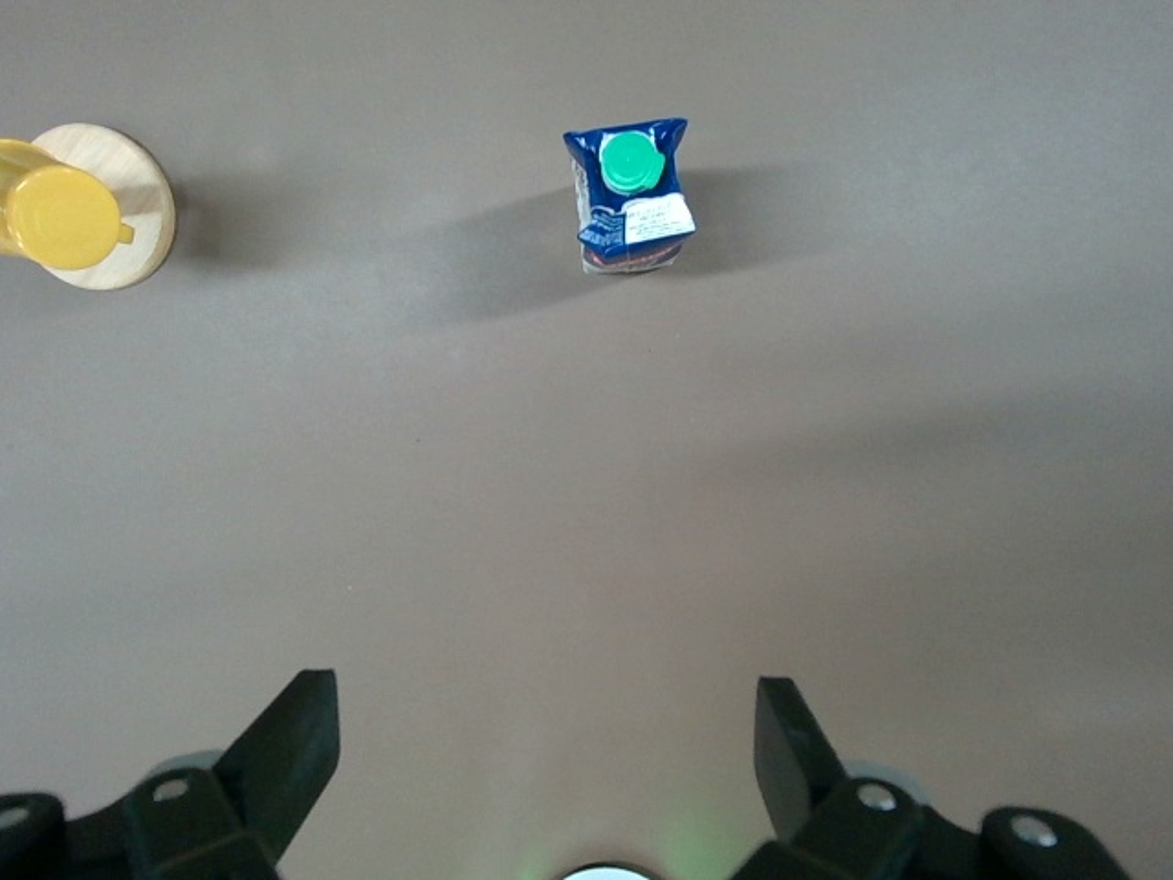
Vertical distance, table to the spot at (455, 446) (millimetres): 0
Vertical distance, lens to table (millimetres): 605
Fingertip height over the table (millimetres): 456
